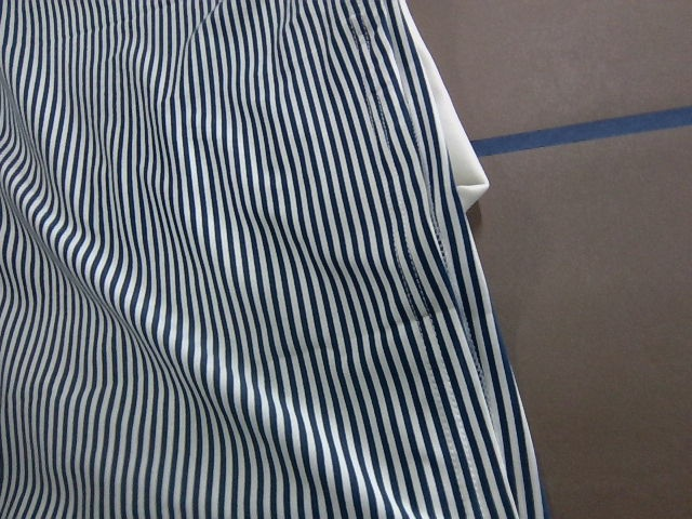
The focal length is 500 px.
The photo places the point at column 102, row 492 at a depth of 9.7 in.
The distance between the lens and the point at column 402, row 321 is 9.1 in.
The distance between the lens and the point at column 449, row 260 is 8.9 in.
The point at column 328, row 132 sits 10.6 in from the camera.
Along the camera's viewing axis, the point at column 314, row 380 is 9.4 in out.
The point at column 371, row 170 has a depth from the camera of 10.0 in.
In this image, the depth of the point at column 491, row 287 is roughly 9.3 in.
